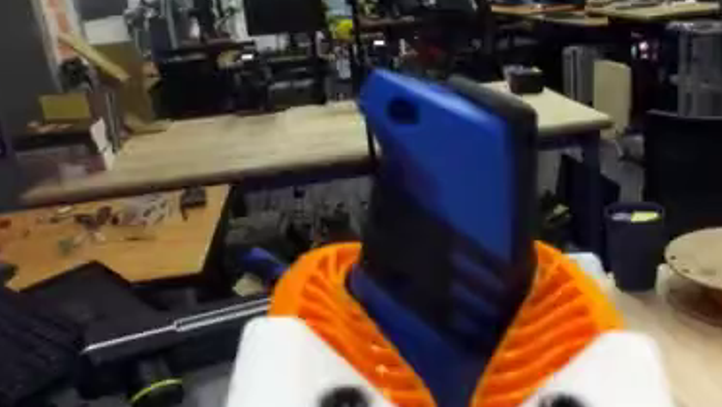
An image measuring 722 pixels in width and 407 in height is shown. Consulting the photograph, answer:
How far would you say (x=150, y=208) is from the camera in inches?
76.76

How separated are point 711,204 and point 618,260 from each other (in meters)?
0.947

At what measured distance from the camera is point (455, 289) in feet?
0.557

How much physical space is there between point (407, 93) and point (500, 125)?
23 millimetres

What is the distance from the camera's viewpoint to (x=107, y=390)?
26.5 cm

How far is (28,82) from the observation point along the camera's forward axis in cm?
312.2

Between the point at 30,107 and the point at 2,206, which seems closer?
the point at 2,206

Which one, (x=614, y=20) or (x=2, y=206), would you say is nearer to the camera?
(x=2, y=206)

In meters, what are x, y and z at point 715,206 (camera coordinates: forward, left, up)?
(1.754, -0.919, -0.007)

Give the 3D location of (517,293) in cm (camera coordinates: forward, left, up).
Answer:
(16.7, -3.8, -2.2)

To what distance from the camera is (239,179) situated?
232.5 cm

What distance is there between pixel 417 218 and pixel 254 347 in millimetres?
48

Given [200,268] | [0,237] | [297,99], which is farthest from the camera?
[297,99]

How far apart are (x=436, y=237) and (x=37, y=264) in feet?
5.398

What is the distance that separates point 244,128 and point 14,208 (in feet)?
3.141

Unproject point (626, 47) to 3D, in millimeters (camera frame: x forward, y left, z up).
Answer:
(4590, -1772, 1045)

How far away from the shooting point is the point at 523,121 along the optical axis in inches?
6.37

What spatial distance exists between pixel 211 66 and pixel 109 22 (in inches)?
38.03

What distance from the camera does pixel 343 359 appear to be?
15.5 cm

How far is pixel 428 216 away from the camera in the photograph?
17.0 cm

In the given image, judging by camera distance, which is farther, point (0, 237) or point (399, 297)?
point (0, 237)

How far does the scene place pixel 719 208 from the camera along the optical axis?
1.753 meters

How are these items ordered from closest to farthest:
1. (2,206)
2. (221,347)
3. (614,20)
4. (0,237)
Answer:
(221,347), (0,237), (2,206), (614,20)
